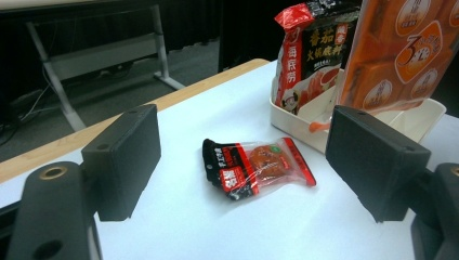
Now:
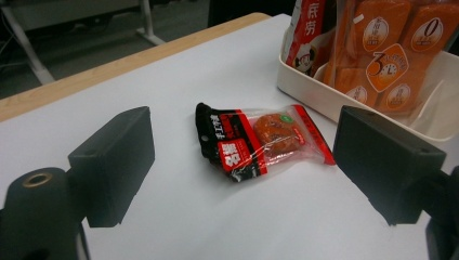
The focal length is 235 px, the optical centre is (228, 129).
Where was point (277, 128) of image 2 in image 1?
[267, 157]
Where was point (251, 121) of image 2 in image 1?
[247, 152]
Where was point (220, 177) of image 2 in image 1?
[221, 197]
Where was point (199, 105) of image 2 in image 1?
[205, 141]
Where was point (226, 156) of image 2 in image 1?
[226, 180]
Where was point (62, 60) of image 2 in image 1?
[88, 103]
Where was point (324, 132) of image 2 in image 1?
[307, 159]
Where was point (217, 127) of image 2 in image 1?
[219, 157]
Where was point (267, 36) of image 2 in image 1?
[265, 79]
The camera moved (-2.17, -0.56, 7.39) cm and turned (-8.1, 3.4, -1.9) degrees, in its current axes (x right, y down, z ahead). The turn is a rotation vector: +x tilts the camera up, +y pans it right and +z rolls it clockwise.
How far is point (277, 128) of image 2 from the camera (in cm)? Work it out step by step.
Same point in image 1: (267, 157)
Lens distortion: small
Without the rotation = (267, 157) rotated by (8.1, -3.4, 1.9) degrees = (252, 125)
Shift in x = 252 − 277 = -25 px
Pixels from centre = 252 − 228 = 24 px
Depth = (focal length × move right − pixels from centre × move ahead) ÷ shift = (235 × (-2.17) − 24 × 7.39) ÷ (-25) = (-509.95 − 177.36) ÷ (-25) = -687.31 ÷ (-25) = 27.5 cm
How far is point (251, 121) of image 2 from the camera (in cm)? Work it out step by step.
Same point in image 1: (247, 152)
Lens distortion: small
Without the rotation = (247, 152) rotated by (8.1, -3.4, 1.9) degrees = (233, 119)
Shift in x = 233 − 251 = -18 px
Pixels from centre = 233 − 228 = 5 px
Depth = (focal length × move right − pixels from centre × move ahead) ÷ shift = (235 × (-2.17) − 5 × 7.39) ÷ (-18) = (-509.95 − 36.95) ÷ (-18) = -546.9 ÷ (-18) = 30.4 cm
